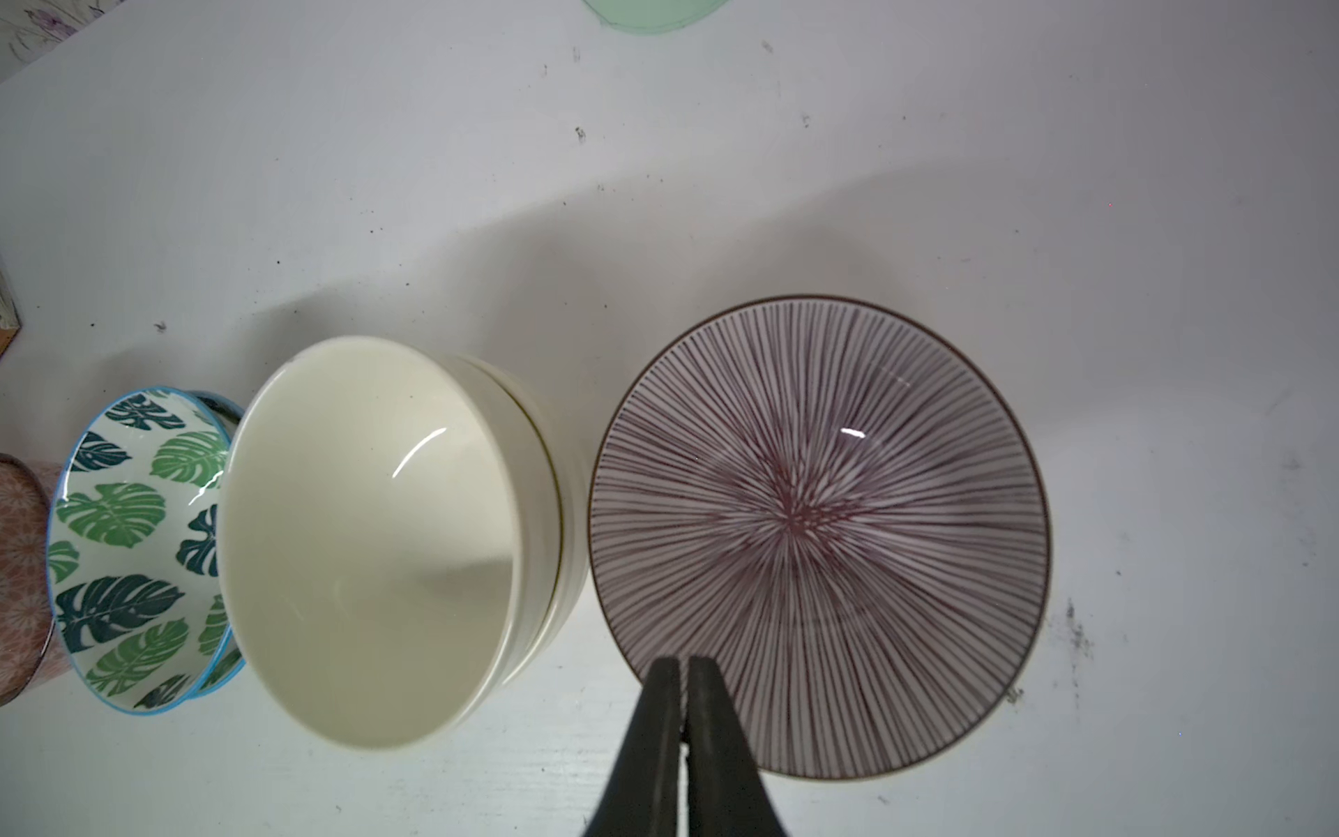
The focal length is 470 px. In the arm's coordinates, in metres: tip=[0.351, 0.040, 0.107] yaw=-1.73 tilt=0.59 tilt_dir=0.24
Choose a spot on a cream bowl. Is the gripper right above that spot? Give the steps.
Cream bowl: at (397, 568)
Going straight down, the gripper lands at: (724, 594)
Error right in the image ≈ -0.129 m
Error up in the image ≈ 0.000 m
Image right, in the arm's axes = (cos(yaw), sin(yaw)) = (cos(-1.73), sin(-1.73)) = (-0.159, -0.987)
Image up, in the arm's axes = (-sin(yaw), cos(yaw)) = (0.987, -0.159)
Move = error right × image right + error up × image up = -0.129 × (-0.159, -0.987) + 0.000 × (0.987, -0.159) = (0.021, 0.127) m
Goal = tip + move = (0.351, 0.040) + (0.021, 0.127) = (0.372, 0.167) m
Length of the move = √(0.021² + 0.127²) = 0.129 m
Lined up (within 0.02 m)? 0.129 ≥ 0.02, so no
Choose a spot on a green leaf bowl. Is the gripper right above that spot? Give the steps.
Green leaf bowl: at (132, 553)
Going straight down, the gripper lands at: (724, 594)
Error right in the image ≈ -0.282 m
Error up in the image ≈ -0.005 m, ignoring height (the point only appears above the landing spot because of the viewpoint)
Image right, in the arm's axes = (cos(yaw), sin(yaw)) = (cos(-1.73), sin(-1.73)) = (-0.159, -0.987)
Image up, in the arm's axes = (-sin(yaw), cos(yaw)) = (0.987, -0.159)
Move = error right × image right + error up × image up = -0.282 × (-0.159, -0.987) + (-0.005) × (0.987, -0.159) = (0.040, 0.279) m
Goal = tip + move = (0.351, 0.040) + (0.040, 0.279) = (0.391, 0.319) m
Length of the move = √(0.040² + 0.279²) = 0.282 m
Lined up (within 0.02 m)? 0.282 ≥ 0.02, so no
